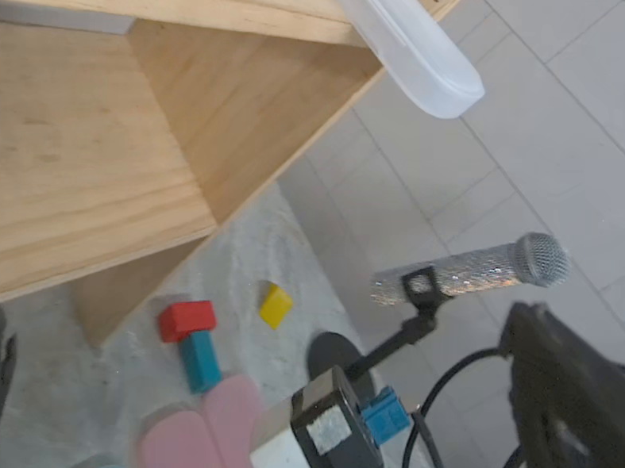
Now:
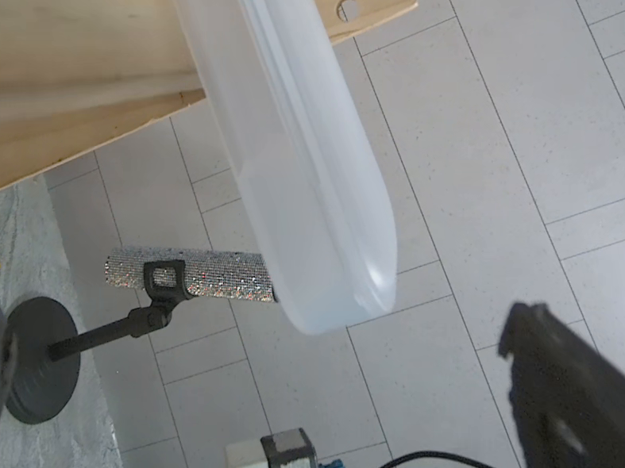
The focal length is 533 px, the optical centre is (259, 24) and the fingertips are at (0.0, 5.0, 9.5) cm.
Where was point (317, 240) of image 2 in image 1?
[419, 77]
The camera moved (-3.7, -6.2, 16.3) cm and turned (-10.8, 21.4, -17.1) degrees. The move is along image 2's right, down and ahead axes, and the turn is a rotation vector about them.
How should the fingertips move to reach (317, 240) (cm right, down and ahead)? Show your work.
Same point in image 1: (419, 77)
Lens distortion: small
With the camera's turn undone = (419, 77) rotated by (10.8, -21.4, 17.1) degrees = (210, -10)
Parallax in y = -10 − 240 = -250 px
Pixels from centre = -10 − 24 = -34 px
Depth = (focal length × move down − pixels from centre × move ahead) / parallax = (533 × (-6.2) − (-34) × 16.3) / (-250) = (-3304.6 − (-554.2)) / (-250) = -2750.4 / (-250) = 11.0 cm
Right of the camera ≈ 1.2 cm
Down from the camera ≈ 4.2 cm
From the fingertips = (right, down, depth) − fingertips = (1.2, 4.2, 11.0) − (0.0, 5.0, 9.5) = (1.2, -0.8, 1.5) cm
If I closed now, would that point be between the fingertips? no
